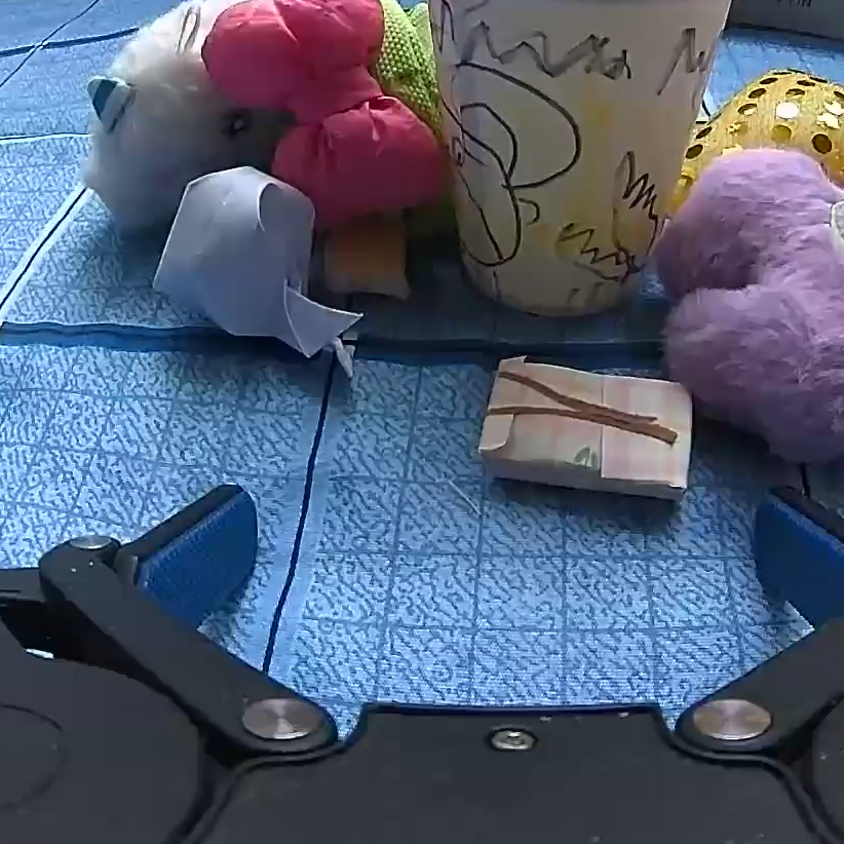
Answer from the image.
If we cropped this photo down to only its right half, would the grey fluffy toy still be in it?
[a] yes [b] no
[b]
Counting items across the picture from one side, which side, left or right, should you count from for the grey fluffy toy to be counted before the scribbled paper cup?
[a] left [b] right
[a]
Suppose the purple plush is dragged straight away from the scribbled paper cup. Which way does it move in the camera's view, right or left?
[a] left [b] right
[b]
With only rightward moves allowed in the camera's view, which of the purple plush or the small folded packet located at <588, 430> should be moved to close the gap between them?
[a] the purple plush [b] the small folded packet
[b]
